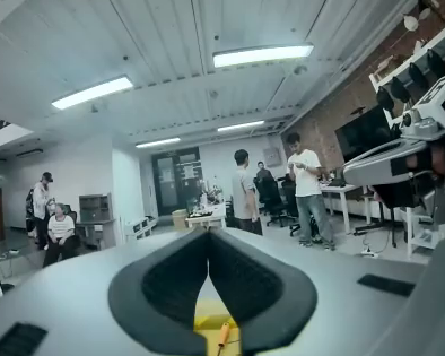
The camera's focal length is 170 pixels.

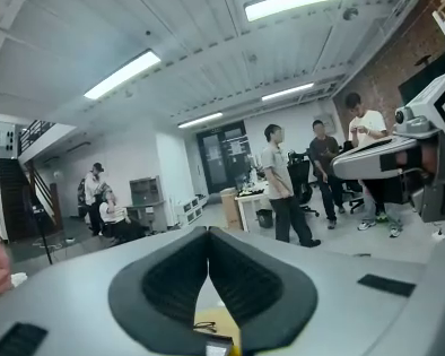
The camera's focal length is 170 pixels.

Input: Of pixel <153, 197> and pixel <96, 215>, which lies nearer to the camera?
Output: pixel <96, 215>
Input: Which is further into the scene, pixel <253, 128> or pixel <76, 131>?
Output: pixel <253, 128>
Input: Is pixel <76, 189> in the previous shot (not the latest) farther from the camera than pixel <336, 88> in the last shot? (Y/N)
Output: N
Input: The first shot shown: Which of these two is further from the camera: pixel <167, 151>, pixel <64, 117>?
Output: pixel <167, 151>
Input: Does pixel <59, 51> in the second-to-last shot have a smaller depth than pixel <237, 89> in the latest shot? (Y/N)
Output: Y
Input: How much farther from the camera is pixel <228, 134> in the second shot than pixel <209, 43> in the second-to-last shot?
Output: 11 feet
